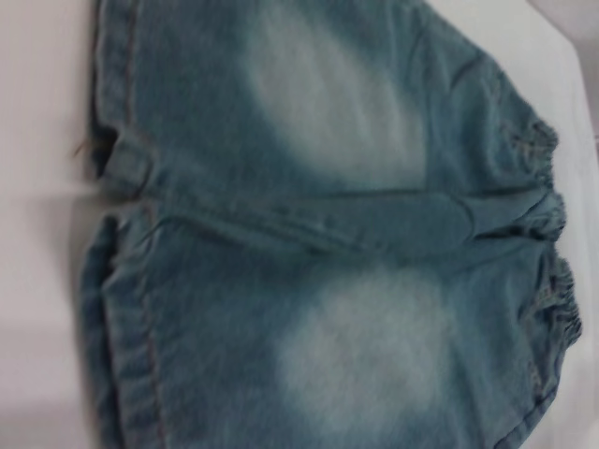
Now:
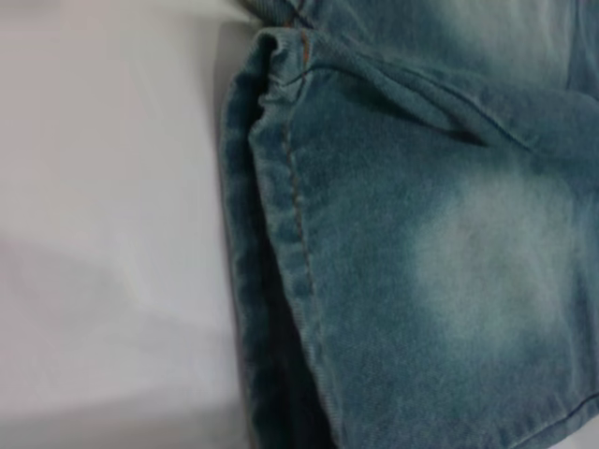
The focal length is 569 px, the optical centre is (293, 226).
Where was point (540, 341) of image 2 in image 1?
[420, 420]
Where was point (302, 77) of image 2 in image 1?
[150, 234]
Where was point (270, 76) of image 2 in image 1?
[118, 244]
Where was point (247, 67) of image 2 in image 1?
[97, 241]
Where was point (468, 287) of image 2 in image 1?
[339, 383]
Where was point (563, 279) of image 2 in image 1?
[439, 357]
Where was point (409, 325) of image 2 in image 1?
[280, 430]
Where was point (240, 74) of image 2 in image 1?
[91, 247]
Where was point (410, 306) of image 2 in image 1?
[280, 411]
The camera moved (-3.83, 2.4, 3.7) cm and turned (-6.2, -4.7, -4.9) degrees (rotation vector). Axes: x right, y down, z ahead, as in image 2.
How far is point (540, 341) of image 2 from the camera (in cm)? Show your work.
In image 1: (420, 420)
Lens distortion: small
With the camera's turn undone = (420, 420) rotated by (6.2, 4.7, 4.9) degrees = (451, 369)
Shift in x = 451 − 540 = -89 px
Pixels from centre = 451 − 293 = 158 px
Depth = (focal length × move right − pixels from centre × move ahead) ÷ shift = (569 × (-3.83) − 158 × 3.7) ÷ (-89) = (-2179.27 − 584.6) ÷ (-89) = -2763.87 ÷ (-89) = 31.1 cm
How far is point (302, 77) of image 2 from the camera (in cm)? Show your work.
In image 1: (150, 234)
Lens distortion: small
With the camera's turn undone = (150, 234) rotated by (6.2, 4.7, 4.9) degrees = (201, 163)
Shift in x = 201 − 302 = -101 px
Pixels from centre = 201 − 293 = -92 px
Depth = (focal length × move right − pixels from centre × move ahead) ÷ shift = (569 × (-3.83) − (-92) × 3.7) ÷ (-101) = (-2179.27 − (-340.4)) ÷ (-101) = -1838.87 ÷ (-101) = 18.2 cm
